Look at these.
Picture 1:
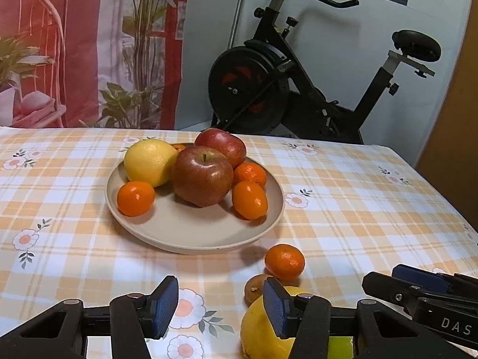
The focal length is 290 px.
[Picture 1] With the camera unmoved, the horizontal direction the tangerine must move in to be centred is right.
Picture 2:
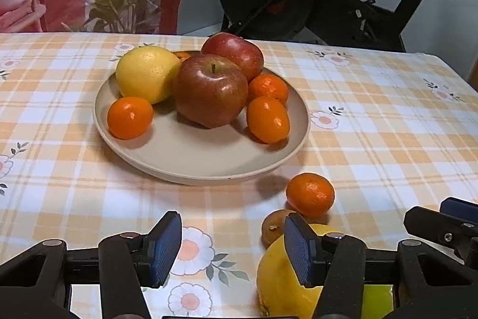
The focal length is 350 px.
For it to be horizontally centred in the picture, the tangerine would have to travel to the right.
